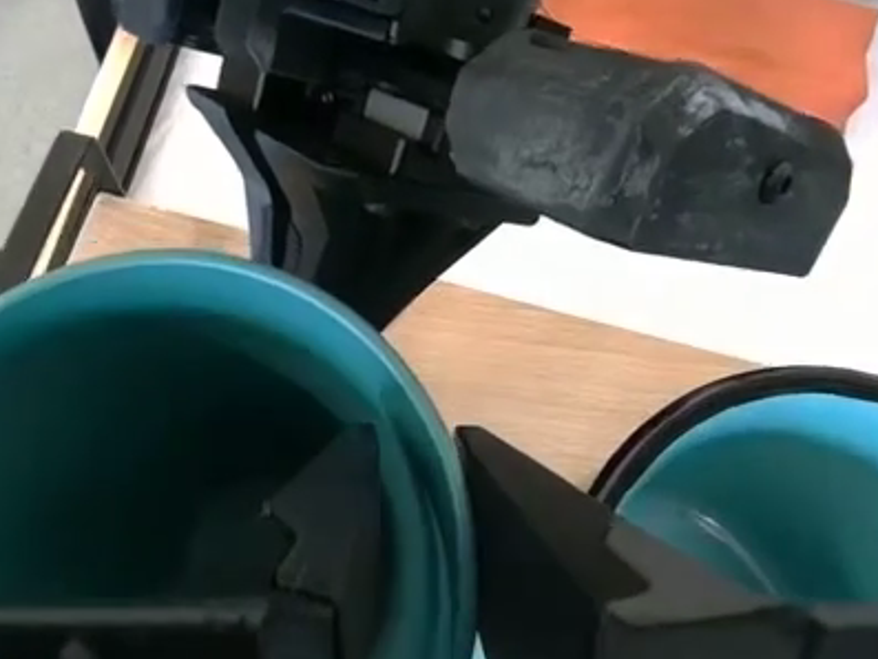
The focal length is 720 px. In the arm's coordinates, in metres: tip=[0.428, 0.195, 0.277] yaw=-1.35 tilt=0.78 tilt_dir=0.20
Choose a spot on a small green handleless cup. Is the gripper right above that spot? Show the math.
Small green handleless cup: pixel (78, 456)
Going straight down, the gripper lands at: (369, 599)
Error right in the image ≈ -0.060 m
Error up in the image ≈ 0.006 m
Image right, in the arm's axes = (cos(yaw), sin(yaw)) = (cos(-1.35), sin(-1.35)) = (0.219, -0.976)
Image up, in the arm's axes = (-sin(yaw), cos(yaw)) = (0.976, 0.219)
Move = error right · image right + error up · image up = -0.060 · (0.219, -0.976) + 0.006 · (0.976, 0.219) = (-0.007, 0.060) m
Target = tip + move = (0.428, 0.195) + (-0.007, 0.060) = (0.421, 0.255) m
Length of the move = √((-0.007)² + 0.060²) = 0.060 m
Lined up (within 0.02 m)? 0.060 ≥ 0.02, so no
